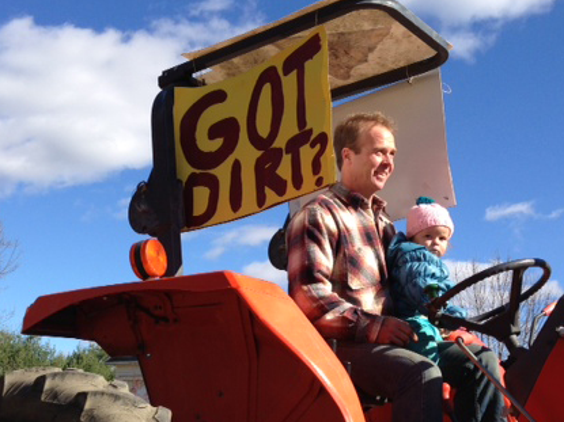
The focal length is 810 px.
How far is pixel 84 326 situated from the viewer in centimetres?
282

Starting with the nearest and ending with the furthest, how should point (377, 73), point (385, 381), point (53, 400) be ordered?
point (53, 400) → point (385, 381) → point (377, 73)

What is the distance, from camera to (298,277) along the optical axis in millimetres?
2859

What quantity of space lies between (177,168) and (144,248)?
0.60 m

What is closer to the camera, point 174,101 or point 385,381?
point 385,381

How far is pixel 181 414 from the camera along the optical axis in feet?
8.55

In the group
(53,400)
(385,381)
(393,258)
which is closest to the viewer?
(53,400)

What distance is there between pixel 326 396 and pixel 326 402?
15 mm

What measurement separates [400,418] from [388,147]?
118 cm

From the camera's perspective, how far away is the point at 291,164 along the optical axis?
3.31 m

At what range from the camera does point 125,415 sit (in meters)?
2.11

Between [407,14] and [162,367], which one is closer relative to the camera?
[162,367]

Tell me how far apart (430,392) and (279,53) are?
1616 millimetres

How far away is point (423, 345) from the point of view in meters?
2.87

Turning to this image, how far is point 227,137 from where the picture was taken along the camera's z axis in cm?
338

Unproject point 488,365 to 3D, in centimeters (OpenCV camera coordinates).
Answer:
(72, 54, 282)

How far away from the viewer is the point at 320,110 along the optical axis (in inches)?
130

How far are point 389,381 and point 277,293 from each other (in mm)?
457

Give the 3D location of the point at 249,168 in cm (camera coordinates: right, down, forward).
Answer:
(-13, -17, 334)

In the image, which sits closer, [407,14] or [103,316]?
[103,316]

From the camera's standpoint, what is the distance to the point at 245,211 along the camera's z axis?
3322 mm

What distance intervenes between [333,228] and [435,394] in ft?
2.44

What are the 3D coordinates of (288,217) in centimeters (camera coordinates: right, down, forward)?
(3, 3, 410)
